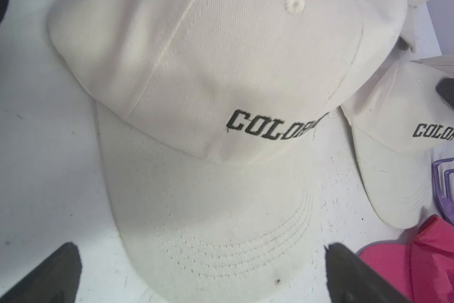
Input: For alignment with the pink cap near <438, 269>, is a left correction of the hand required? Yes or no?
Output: no
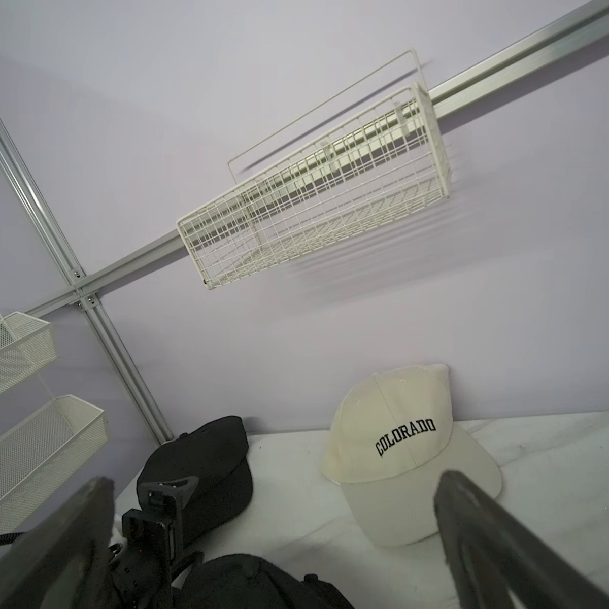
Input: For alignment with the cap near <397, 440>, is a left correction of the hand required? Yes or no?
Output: no
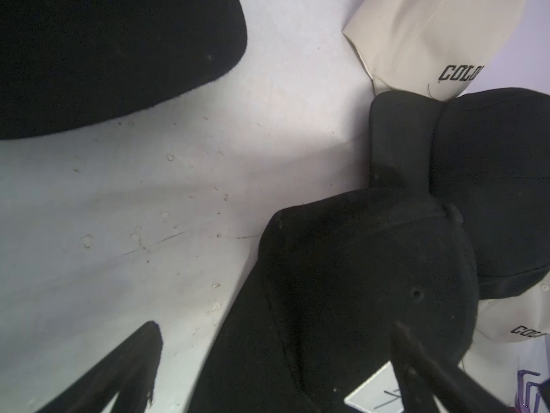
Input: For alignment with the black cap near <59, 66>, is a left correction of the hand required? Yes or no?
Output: yes
